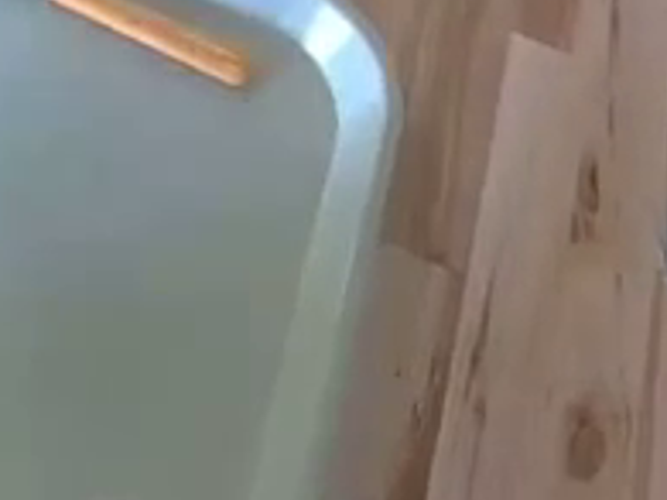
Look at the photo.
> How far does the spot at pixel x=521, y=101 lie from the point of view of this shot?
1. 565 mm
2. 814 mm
1.
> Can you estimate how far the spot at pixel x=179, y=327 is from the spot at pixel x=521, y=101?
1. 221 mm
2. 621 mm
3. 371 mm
1.
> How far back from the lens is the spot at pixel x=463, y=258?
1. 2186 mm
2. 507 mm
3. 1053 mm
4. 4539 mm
2.
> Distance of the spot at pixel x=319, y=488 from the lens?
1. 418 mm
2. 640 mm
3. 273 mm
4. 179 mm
1.
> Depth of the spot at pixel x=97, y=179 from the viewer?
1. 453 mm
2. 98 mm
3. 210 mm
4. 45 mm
1.
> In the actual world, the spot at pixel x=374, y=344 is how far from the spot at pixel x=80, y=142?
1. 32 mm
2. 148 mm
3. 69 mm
2.
